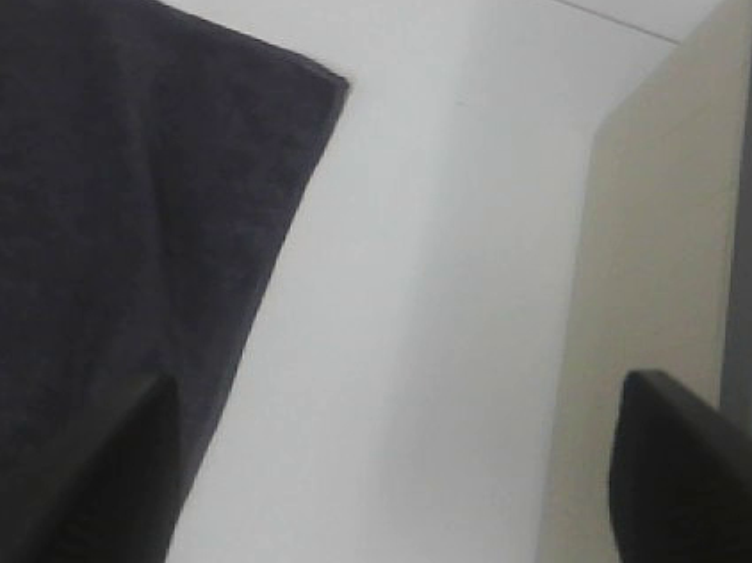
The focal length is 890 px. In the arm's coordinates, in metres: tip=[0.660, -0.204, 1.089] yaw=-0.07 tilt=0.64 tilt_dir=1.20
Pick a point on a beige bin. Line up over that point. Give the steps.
Beige bin: at (665, 289)
Going straight down, the gripper lands at: (234, 426)
Offset right in the picture ~ 0.166 m
Offset up in the picture ~ 0.056 m
Picture right, in the arm's axes = (cos(yaw), sin(yaw)) = (cos(-0.07), sin(-0.07)) = (0.998, -0.070)
Picture up, in the arm's axes = (-sin(yaw), cos(yaw)) = (0.070, 0.998)
Move = offset right * picture right + offset up * picture up = 0.166 * (0.998, -0.070) + 0.056 * (0.070, 0.998) = (0.170, 0.044) m
Target = tip + move = (0.660, -0.204) + (0.170, 0.044) = (0.830, -0.160) m
Length of the move = sqrt(0.170**2 + 0.044**2) = 0.176 m
Lined up to begin with (within 0.02 m)? 0.176 >= 0.02, so no
